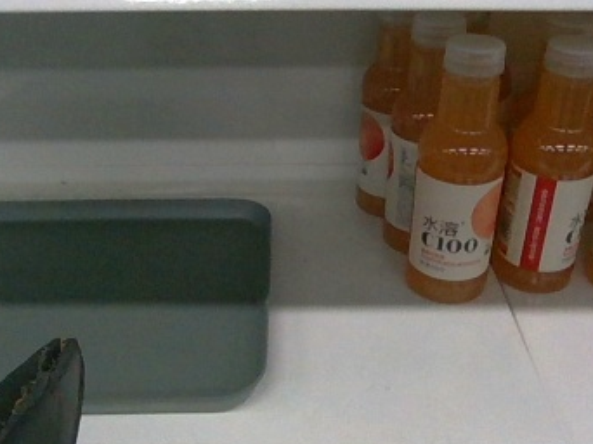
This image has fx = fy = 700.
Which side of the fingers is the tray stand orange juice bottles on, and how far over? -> 10.0 centimeters right
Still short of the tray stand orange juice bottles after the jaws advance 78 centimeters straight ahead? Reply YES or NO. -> NO
